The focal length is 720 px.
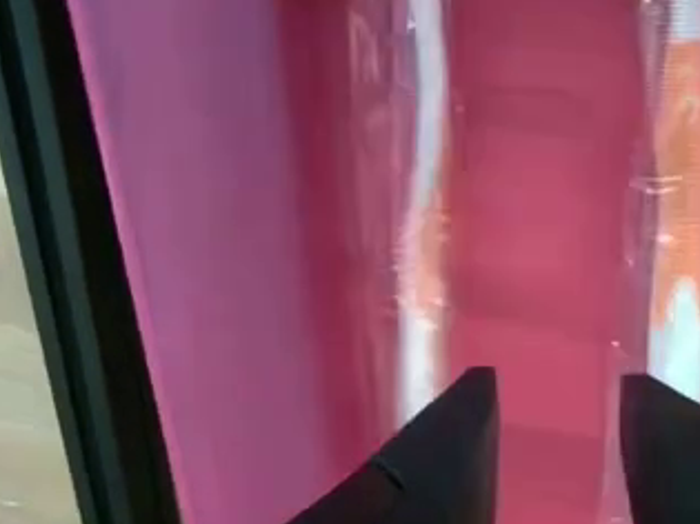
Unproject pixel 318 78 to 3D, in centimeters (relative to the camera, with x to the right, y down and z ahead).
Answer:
(-0.6, -4.1, 16.7)

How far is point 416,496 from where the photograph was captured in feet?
0.221

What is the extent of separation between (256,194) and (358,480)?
9.5 cm

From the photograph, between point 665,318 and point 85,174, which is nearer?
point 665,318

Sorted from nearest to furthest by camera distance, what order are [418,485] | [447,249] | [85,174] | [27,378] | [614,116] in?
[418,485], [614,116], [447,249], [85,174], [27,378]

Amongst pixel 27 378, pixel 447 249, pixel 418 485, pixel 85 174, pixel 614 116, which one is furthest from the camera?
pixel 27 378

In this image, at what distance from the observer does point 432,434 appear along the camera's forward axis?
0.269ft

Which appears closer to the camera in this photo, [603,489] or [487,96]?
[487,96]

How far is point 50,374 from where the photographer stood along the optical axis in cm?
22.2

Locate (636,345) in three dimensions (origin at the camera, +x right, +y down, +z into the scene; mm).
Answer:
(66, 19, 157)

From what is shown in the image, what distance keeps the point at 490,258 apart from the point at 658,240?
0.135 ft

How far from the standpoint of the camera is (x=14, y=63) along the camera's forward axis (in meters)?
0.187

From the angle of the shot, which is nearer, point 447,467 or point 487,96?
point 447,467

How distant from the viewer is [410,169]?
0.165 meters

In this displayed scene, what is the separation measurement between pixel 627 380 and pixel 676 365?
6.0 centimetres

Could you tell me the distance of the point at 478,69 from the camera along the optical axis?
0.153m

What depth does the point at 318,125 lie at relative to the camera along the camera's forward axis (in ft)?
0.558

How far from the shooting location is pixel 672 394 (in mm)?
89

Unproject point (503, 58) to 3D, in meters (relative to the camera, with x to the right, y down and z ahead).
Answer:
(0.033, -0.043, 0.150)

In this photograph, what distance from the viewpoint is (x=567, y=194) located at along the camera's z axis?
0.508ft

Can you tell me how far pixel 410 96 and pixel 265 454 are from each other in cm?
8.6

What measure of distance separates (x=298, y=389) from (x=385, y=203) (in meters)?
0.050
